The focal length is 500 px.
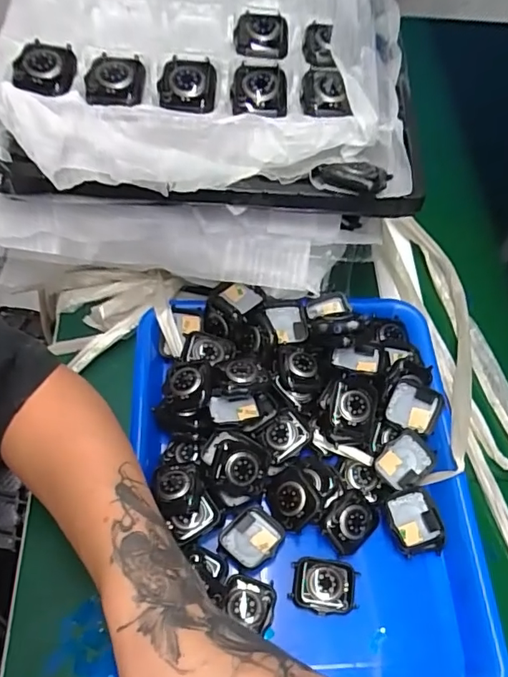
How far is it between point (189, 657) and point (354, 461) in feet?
0.793

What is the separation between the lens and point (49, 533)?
0.330 meters

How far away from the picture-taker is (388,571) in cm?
33.5

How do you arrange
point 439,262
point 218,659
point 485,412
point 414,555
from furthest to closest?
point 439,262
point 485,412
point 414,555
point 218,659

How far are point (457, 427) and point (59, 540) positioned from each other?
311 millimetres

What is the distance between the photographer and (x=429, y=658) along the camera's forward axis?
0.296m

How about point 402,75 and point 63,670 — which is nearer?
point 63,670

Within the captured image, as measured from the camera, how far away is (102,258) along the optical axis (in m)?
0.427

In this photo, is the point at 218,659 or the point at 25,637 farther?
the point at 25,637

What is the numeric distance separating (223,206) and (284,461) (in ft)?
0.633

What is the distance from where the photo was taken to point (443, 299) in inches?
19.84

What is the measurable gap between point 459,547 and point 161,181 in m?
0.334

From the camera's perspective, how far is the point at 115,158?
0.374 meters

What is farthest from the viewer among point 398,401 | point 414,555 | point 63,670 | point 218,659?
point 398,401

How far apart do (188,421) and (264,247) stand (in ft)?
0.490

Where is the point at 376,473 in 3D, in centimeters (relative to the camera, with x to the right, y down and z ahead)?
(9.5, 10.9, 36.9)

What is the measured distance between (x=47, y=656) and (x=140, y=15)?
47.2 cm

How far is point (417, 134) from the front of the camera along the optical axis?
38.24 inches

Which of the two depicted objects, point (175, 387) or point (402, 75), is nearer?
point (175, 387)

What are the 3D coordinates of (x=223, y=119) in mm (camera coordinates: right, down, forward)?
(-20, -136, 380)

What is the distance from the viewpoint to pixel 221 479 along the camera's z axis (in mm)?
348

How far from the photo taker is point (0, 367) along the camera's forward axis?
300mm

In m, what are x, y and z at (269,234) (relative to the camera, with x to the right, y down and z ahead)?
(0.012, -0.069, 0.406)
